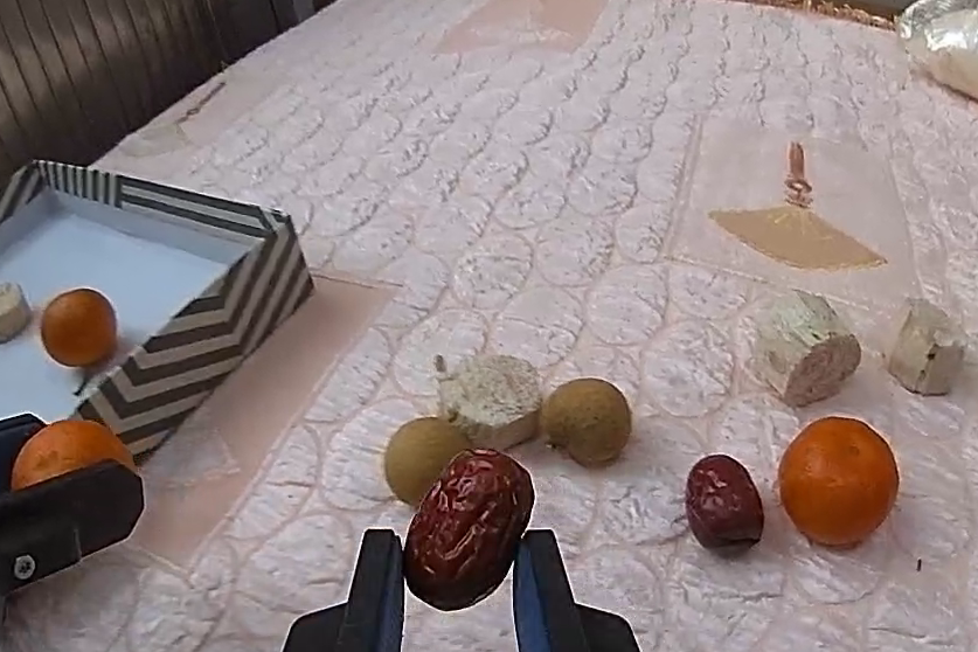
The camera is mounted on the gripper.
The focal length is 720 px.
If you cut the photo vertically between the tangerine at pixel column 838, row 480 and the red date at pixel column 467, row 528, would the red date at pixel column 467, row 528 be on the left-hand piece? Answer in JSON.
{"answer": "yes"}
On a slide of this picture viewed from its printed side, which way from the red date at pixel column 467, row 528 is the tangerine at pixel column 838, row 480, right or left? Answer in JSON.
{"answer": "right"}
